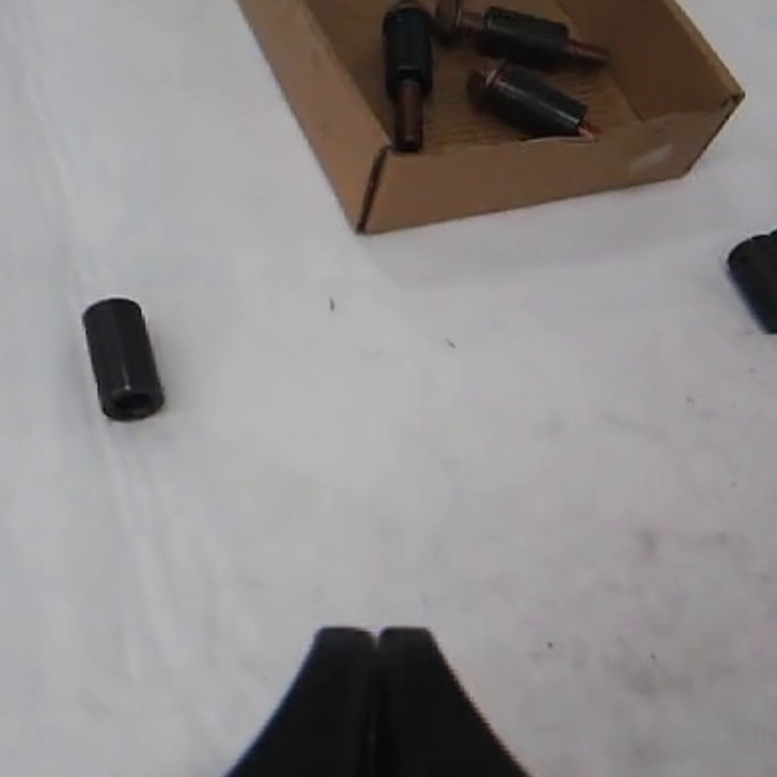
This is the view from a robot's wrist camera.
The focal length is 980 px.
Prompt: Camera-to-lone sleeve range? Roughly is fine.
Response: I'd estimate 283 mm.

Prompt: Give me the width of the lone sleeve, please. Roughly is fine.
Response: My estimate is 17 mm.

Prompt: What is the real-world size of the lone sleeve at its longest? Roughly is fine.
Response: I'd say 36 mm.

